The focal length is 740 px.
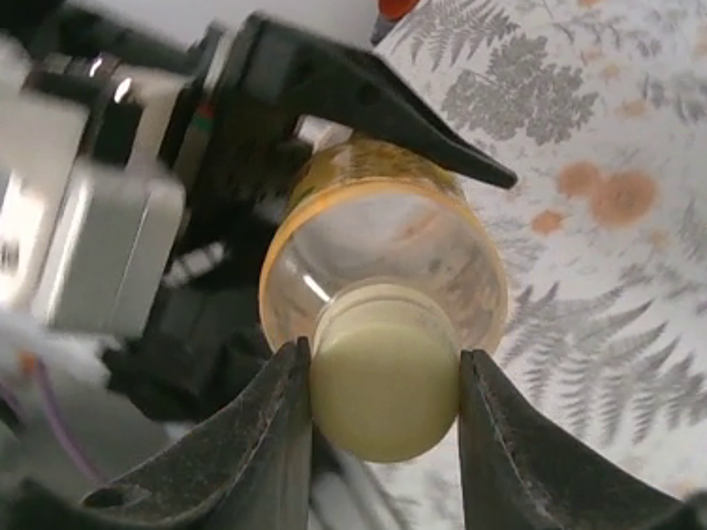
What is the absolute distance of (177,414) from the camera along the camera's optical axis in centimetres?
53.0

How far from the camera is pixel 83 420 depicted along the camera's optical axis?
75.7 centimetres

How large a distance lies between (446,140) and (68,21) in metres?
0.131

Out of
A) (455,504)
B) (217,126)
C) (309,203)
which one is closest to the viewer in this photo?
(309,203)

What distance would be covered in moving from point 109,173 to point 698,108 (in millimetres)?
444

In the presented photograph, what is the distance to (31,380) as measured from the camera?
85.8cm

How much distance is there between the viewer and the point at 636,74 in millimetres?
539

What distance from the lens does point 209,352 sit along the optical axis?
520 mm

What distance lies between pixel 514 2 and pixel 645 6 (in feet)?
0.442

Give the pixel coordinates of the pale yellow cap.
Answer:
(384,373)

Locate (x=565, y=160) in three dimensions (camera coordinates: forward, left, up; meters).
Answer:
(0.541, -0.157, 0.078)

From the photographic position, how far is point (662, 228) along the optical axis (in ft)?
1.521

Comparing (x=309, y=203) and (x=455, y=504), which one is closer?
(x=309, y=203)

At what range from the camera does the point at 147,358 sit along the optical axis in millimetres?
494

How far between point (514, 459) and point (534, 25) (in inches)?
24.10

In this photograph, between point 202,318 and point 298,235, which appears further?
point 202,318

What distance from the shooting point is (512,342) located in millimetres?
491

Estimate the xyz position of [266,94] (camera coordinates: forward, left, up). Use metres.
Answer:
(0.212, 0.024, 0.048)

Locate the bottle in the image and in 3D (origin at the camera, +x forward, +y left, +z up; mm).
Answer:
(414,222), at (182, -15, 10)
